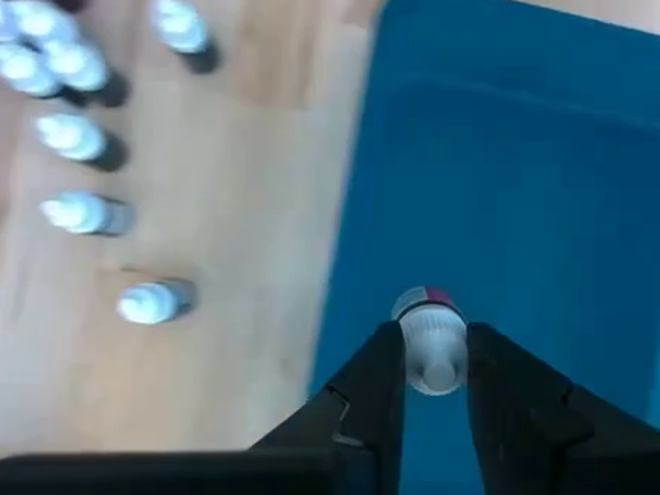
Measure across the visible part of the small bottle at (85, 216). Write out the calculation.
True span: about 1.8 cm
Edges: (85, 234), (87, 191)
Span in pixels = sqrt((87 - 85)^2 + (234 - 191)^2) = 43 px
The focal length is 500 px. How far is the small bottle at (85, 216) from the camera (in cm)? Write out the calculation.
Depth = focal length * true span / span in pixels = 500 * 1.8 / 43 = 20.9 cm
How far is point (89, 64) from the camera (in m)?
0.210
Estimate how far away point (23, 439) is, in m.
0.237
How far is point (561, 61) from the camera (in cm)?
22.3
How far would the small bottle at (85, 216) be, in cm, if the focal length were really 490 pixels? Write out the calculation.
Depth = focal length * true span / span in pixels = 490 * 1.8 / 43 = 20.5 cm
